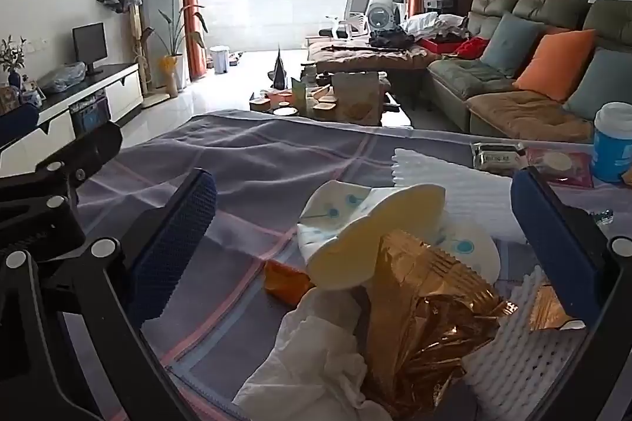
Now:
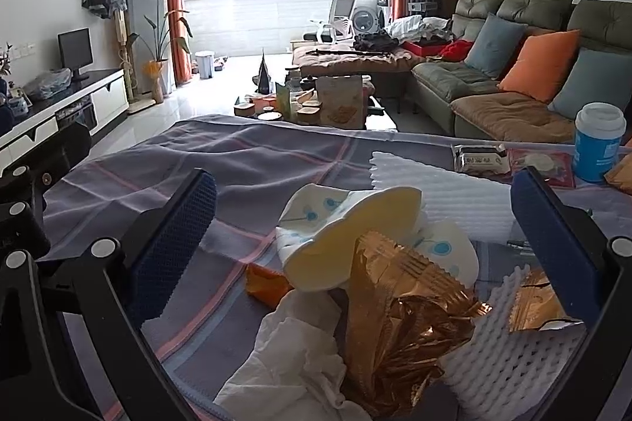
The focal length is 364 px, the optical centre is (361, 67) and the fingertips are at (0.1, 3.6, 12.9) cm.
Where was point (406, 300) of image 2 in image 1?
[432, 299]
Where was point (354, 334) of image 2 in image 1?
[375, 333]
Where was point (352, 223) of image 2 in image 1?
[376, 221]
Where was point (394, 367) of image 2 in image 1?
[416, 367]
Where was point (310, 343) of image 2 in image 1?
[331, 342]
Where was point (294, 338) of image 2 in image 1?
[315, 337]
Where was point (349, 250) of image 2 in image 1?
[374, 248]
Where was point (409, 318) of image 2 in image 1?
[434, 318]
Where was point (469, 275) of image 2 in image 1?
[491, 274]
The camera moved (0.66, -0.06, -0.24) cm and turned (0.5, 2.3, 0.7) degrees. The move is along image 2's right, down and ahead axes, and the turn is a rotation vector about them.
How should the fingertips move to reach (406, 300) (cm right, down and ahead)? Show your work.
Same point in image 1: (432, 299)
Lens distortion: too large to triangulate
Depth by eye ≈ 12.8 cm
Right of the camera ≈ 1.8 cm
Down from the camera ≈ 9.7 cm
Offset = (right, down, depth) - fingertips = (1.8, 9.7, 12.8) - (0.1, 3.6, 12.9) = (1.7, 6.1, -0.1) cm
Between the fingers? no
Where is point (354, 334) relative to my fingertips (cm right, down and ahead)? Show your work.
Same point in image 1: (375, 333)
Lens distortion: too large to triangulate
Depth by eye ≈ 13.7 cm
Right of the camera ≈ -0.4 cm
Down from the camera ≈ 12.6 cm
Offset = (right, down, depth) - fingertips = (-0.4, 12.6, 13.7) - (0.1, 3.6, 12.9) = (-0.5, 9.0, 0.8) cm
Between the fingers? no
